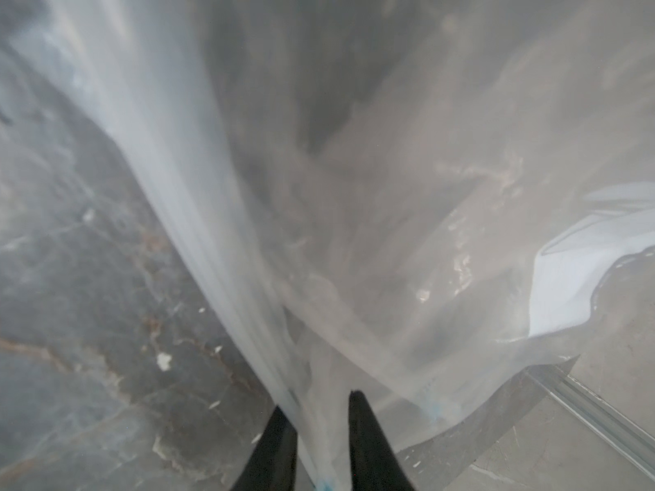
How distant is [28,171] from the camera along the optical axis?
47 millimetres

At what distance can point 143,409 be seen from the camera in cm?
7.9

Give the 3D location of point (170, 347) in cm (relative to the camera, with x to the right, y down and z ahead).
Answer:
(-4.2, 2.5, 7.4)

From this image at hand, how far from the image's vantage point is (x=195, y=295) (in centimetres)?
7.1

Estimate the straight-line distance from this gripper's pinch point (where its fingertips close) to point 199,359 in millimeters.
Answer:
45

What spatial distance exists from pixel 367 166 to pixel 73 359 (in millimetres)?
84

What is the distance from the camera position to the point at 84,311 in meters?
0.06

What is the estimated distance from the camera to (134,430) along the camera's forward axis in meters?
0.08

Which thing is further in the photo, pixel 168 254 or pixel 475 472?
pixel 475 472

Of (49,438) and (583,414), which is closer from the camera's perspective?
(49,438)

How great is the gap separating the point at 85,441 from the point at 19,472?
0.047 ft

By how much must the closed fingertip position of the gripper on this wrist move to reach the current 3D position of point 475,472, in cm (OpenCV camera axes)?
(23.4, 28.4, 33.8)

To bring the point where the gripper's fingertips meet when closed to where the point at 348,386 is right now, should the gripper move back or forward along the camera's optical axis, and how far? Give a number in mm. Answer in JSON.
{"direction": "forward", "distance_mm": 27}

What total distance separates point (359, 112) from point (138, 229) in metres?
0.06

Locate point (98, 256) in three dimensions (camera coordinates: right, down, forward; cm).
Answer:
(-4.7, 0.2, 5.7)

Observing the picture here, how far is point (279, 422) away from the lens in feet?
0.23

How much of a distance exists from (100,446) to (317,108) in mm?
104

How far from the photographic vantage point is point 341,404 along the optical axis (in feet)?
0.41

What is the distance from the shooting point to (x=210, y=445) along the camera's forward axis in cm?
9.9

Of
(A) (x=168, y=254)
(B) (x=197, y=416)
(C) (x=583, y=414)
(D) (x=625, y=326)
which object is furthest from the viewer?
(C) (x=583, y=414)

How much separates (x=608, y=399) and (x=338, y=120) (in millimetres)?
672

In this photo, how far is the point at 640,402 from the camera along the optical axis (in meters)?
0.43

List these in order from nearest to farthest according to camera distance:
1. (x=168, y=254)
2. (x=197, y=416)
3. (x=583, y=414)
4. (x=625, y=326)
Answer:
(x=168, y=254) < (x=197, y=416) < (x=625, y=326) < (x=583, y=414)

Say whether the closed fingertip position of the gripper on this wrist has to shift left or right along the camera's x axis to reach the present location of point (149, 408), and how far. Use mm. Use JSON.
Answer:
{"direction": "left", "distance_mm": 52}

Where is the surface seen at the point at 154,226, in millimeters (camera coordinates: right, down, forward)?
(-37, -4, 59)
